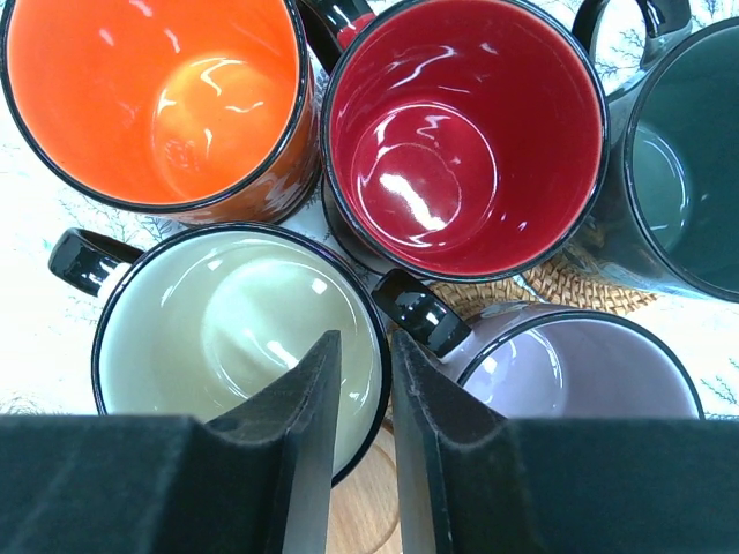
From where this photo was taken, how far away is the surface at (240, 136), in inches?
8.1 inches

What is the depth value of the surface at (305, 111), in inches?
5.2 inches

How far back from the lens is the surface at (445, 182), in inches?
8.6 inches

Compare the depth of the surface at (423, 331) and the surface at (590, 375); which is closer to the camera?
The surface at (423, 331)

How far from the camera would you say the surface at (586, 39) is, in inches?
7.2 inches

